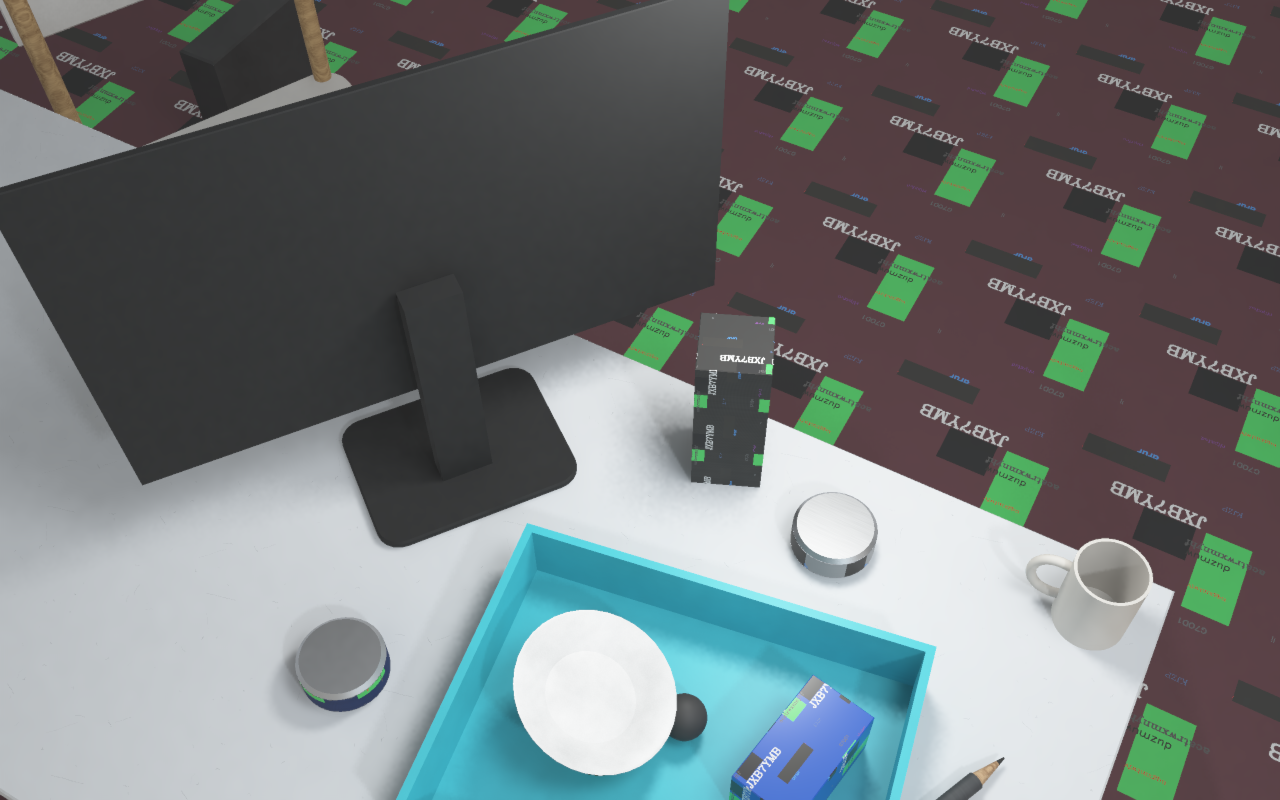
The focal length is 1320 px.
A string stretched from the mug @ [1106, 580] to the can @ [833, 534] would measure 1 ft.
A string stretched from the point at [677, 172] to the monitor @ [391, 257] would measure 1 ft.
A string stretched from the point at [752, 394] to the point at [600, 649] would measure 1 ft.
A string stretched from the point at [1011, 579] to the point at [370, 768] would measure 2 ft.
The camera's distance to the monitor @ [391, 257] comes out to 4 ft.
